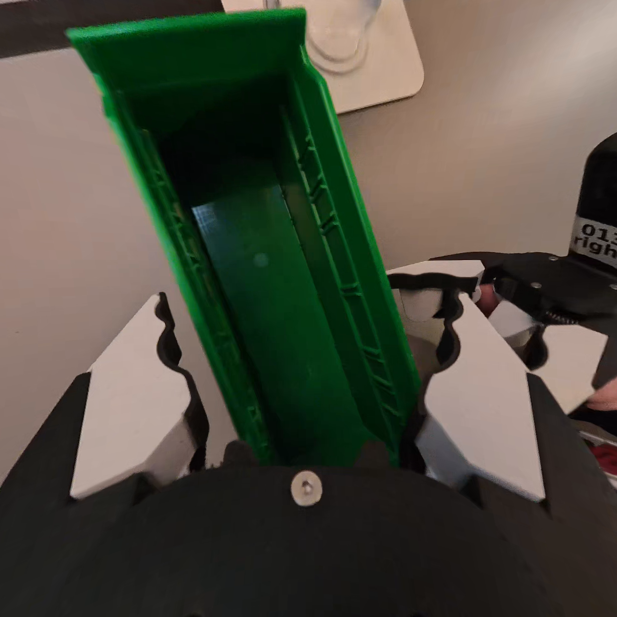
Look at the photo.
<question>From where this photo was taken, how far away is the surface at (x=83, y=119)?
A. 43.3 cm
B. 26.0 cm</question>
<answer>B</answer>
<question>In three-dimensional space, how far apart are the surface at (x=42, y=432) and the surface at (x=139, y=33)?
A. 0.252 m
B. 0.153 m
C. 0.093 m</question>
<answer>B</answer>
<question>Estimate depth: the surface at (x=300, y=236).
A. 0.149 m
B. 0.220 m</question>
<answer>B</answer>
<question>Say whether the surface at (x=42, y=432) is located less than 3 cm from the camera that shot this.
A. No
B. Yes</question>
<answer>A</answer>
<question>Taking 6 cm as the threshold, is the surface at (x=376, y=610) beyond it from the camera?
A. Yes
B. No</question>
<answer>B</answer>
